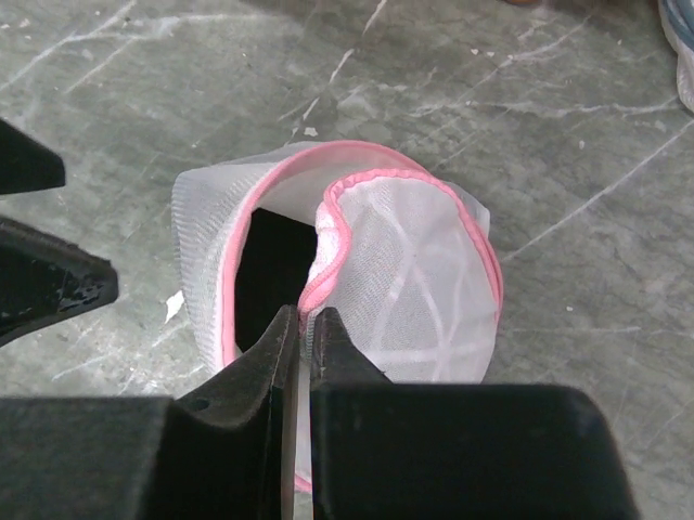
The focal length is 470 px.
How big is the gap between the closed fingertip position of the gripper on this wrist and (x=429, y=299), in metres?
0.06

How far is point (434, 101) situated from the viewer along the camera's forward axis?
12.21 inches

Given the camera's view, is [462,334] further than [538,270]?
No

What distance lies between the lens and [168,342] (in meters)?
0.29

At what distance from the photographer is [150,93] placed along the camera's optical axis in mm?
303

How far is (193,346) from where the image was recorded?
0.29 meters

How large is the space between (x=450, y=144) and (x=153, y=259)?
206 millimetres

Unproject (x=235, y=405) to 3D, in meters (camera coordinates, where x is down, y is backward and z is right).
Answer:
(0.023, -0.073, -0.017)

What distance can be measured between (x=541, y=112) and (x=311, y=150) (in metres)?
0.20

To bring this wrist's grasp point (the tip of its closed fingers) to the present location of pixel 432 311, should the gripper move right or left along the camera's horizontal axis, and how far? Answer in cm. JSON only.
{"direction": "right", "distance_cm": 4.5}

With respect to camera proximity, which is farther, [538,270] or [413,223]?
[538,270]

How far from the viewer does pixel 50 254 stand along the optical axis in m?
0.12

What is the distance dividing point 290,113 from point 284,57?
0.04 m

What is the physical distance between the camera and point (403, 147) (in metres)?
0.31

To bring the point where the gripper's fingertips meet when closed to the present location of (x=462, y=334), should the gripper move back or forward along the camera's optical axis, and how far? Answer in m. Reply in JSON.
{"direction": "forward", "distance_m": 0.050}

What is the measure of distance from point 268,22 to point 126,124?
4.55 inches

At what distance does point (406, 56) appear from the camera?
311 mm

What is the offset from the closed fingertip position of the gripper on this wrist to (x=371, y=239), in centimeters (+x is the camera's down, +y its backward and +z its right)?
(-2.5, -2.6, 2.0)

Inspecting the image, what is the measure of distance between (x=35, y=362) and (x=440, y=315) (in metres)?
0.26

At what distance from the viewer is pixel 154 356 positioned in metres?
0.29

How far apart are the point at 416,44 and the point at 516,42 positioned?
67 mm

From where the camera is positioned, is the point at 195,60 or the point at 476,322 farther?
the point at 195,60

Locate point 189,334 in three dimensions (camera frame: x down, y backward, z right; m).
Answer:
(0.047, -0.294, -0.100)

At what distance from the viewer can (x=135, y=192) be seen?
299 mm

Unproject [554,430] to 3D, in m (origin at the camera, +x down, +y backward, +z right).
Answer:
(0.012, -0.032, 0.014)
